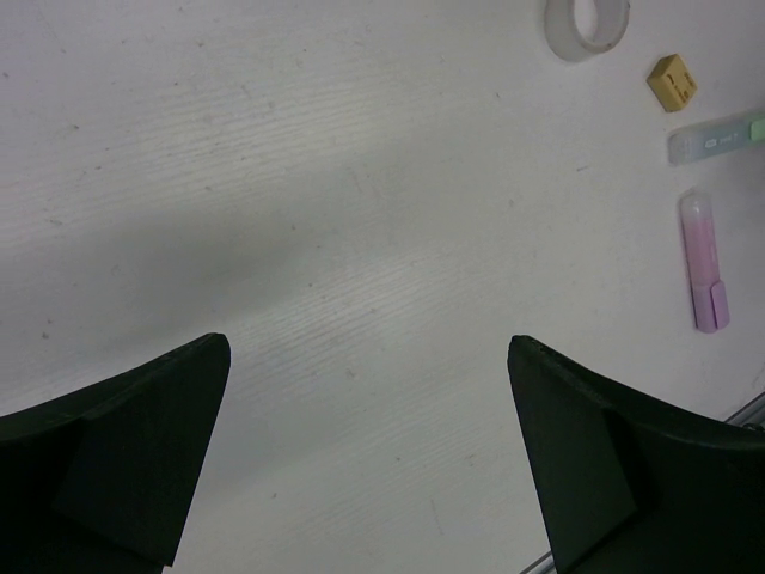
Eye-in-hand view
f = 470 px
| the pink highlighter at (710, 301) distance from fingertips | 0.347 meters |
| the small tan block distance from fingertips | 0.306 meters |
